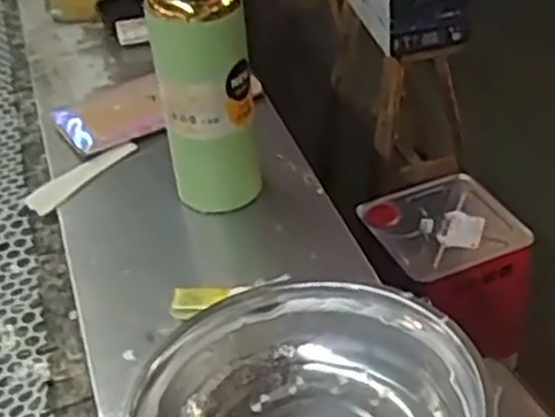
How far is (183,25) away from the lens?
26.56 inches

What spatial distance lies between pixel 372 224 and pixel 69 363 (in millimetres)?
855

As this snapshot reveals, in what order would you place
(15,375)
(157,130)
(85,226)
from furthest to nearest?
(157,130)
(85,226)
(15,375)

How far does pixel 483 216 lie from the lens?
141.3 cm

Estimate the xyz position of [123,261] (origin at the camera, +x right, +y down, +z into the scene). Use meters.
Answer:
(-0.135, 0.048, 0.747)

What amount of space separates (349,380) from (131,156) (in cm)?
39.4

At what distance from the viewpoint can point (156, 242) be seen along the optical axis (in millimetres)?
754

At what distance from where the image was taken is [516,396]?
1.093m

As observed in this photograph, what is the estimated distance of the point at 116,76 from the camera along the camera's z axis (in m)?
1.031

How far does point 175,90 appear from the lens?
699mm

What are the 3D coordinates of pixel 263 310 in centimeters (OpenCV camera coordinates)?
(-0.9, 7.2, 58.1)

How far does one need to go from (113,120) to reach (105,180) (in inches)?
3.34

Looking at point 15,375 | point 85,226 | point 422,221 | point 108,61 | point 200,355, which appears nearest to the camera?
point 200,355

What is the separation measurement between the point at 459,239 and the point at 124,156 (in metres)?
0.704

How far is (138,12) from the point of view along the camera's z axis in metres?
1.094

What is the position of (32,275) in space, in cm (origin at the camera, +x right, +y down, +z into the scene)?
(-22.2, 6.2, 78.0)

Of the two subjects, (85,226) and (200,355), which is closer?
(200,355)

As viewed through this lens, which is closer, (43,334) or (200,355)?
(200,355)

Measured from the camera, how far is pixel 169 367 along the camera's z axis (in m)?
0.548

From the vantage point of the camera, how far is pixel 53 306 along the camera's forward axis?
29.26 inches

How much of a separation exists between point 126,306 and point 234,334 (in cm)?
15.8

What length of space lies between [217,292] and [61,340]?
141 mm
